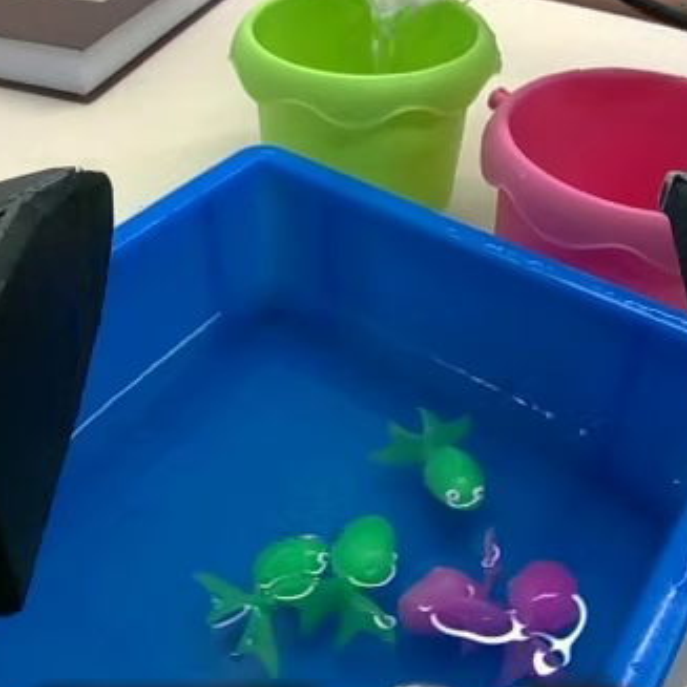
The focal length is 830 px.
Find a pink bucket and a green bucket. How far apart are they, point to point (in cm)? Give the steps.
Pink bucket: pixel (585, 146), depth ≈ 32.3 cm
Green bucket: pixel (389, 127), depth ≈ 31.3 cm
Offset in the image plane ≈ 7.8 cm
Depth offset = 32.3 − 31.3 = 1.0 cm
Straight-line distance = √(offset in the image plane² + depth offset²) = √(7.8² + 1.0²) = 7.9 cm
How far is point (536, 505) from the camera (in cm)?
24.7
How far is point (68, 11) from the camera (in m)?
0.520
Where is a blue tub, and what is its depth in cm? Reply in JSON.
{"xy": [290, 305], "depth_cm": 31.1}
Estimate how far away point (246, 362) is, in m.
0.302
